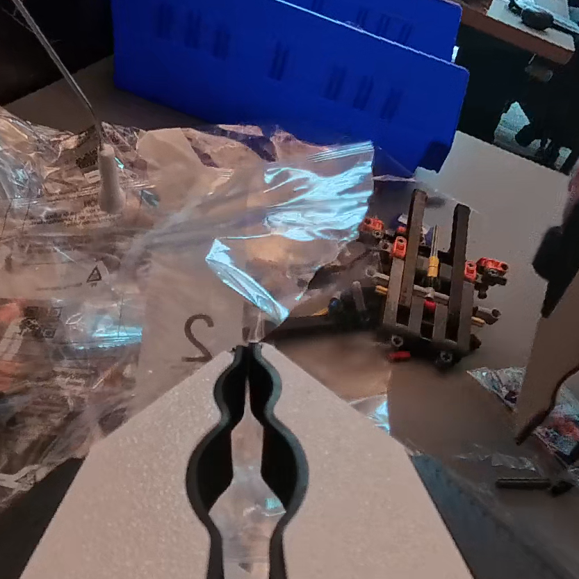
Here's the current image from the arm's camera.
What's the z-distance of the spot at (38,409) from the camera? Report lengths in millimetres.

199

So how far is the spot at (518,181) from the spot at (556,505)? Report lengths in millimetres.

412

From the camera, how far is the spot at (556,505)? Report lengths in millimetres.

286

